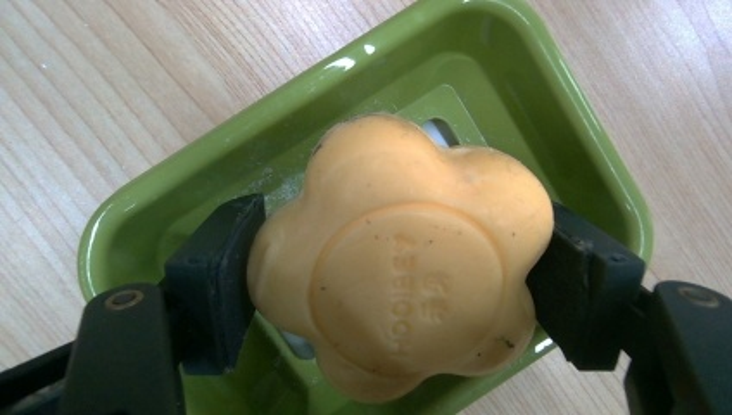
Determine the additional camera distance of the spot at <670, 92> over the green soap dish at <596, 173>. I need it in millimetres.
36

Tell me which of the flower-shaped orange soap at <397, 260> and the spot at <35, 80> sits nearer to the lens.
flower-shaped orange soap at <397, 260>

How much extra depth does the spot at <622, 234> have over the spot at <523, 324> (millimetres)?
22

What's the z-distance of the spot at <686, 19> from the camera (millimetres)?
130

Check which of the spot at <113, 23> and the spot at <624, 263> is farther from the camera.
spot at <113, 23>

